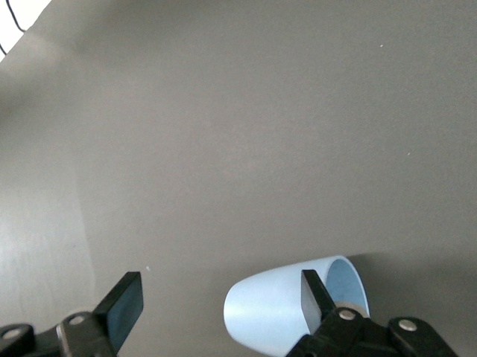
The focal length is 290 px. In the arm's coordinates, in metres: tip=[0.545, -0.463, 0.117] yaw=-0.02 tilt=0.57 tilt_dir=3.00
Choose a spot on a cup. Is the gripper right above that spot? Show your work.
Cup: pixel (280, 308)
Spot straight below the gripper: (302, 244)
Offset right in the picture ≈ 0.021 m, ignoring height (the point only appears left of the landing spot because of the viewpoint)
Offset up in the picture ≈ -0.018 m
Picture right, in the arm's axes = (cos(yaw), sin(yaw)) = (cos(-0.02), sin(-0.02)) = (1.000, -0.020)
Picture up, in the arm's axes = (-sin(yaw), cos(yaw)) = (0.020, 1.000)
Move = offset right × picture right + offset up × picture up = 0.021 × (1.000, -0.020) + (-0.018) × (0.020, 1.000) = (0.021, -0.018) m
Goal = tip + move = (0.545, -0.463) + (0.021, -0.018) = (0.566, -0.481) m
Distance to move = √(0.021² + (-0.018)²) = 0.028 m
Lined up (within 0.02 m)? 0.028 ≥ 0.02, so no
